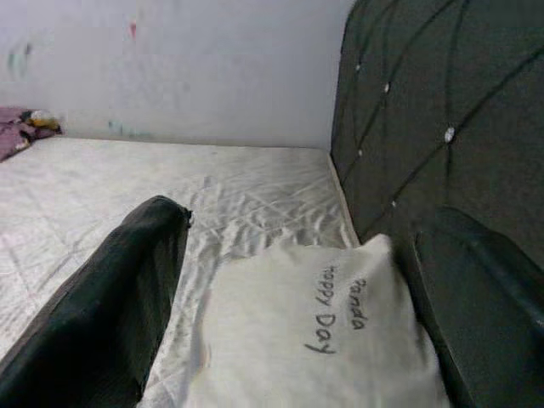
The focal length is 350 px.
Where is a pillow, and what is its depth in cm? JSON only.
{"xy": [308, 326], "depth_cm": 40.8}
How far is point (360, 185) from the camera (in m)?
0.818
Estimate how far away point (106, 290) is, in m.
0.060
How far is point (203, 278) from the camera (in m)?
0.694
